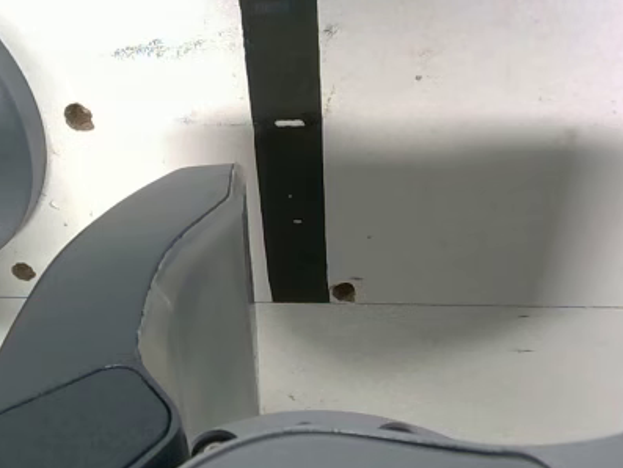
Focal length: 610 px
Query: Not the pixel distance, the real one: how far is the spot at pixel (506, 8) from the narrow black strip at pixel (281, 85)? Round it.
Result: Roughly 6 centimeters
Query: How far is the narrow black strip at pixel (281, 85) from where the picture was taken? Round it.
Result: Roughly 17 centimeters
Query: Is it the case that the spot at pixel (506, 8) is closer to the camera than the spot at pixel (353, 399)?
Result: Yes
Query: is the camera less than 9 centimeters away from the spot at pixel (306, 220)
Result: No
Query: distance camera the spot at pixel (112, 127)
Round it.
Result: Roughly 18 centimeters
